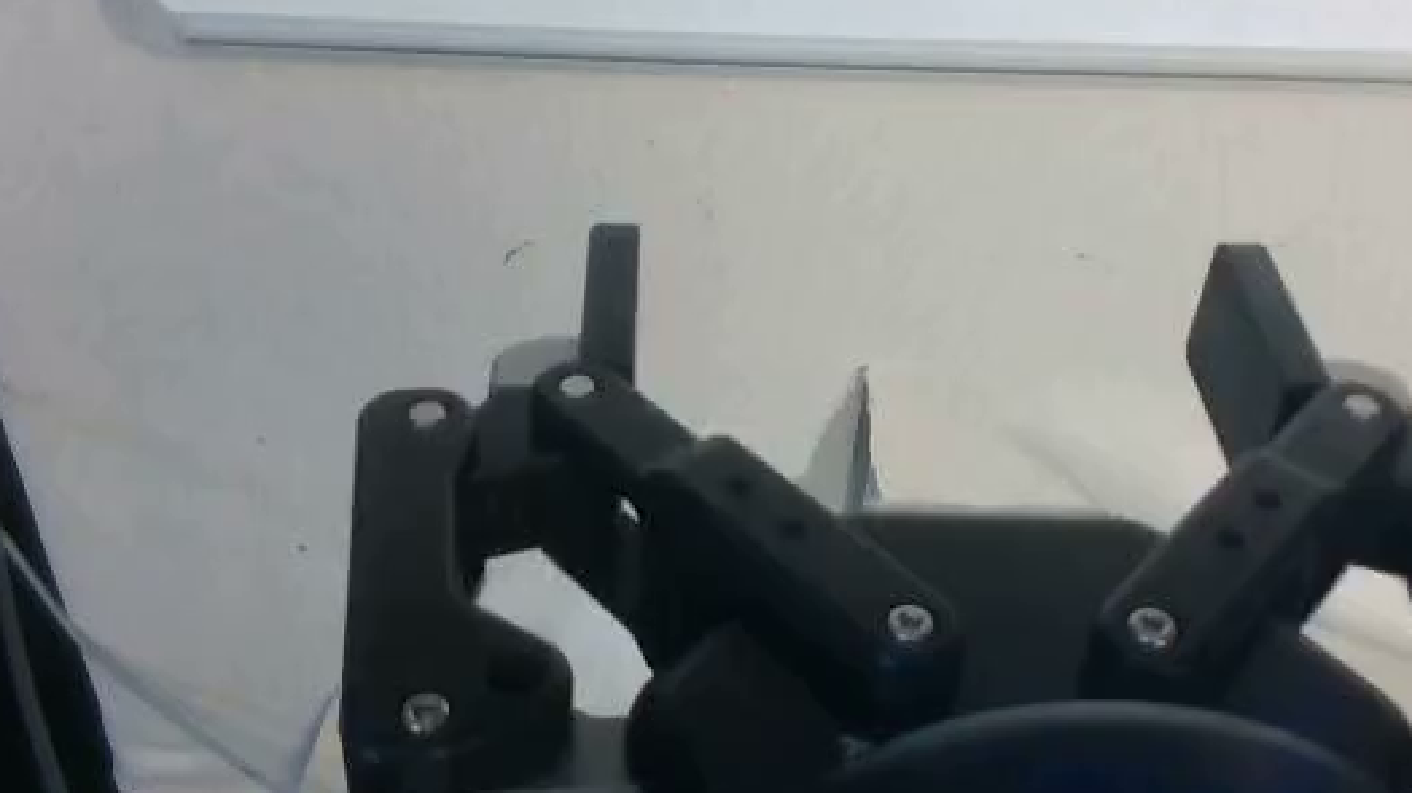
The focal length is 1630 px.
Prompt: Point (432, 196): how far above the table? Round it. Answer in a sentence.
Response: It's 0.00 meters up.

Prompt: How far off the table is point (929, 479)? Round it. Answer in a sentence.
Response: It's 0.03 meters up.

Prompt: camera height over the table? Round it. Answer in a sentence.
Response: The camera is at 0.50 meters.

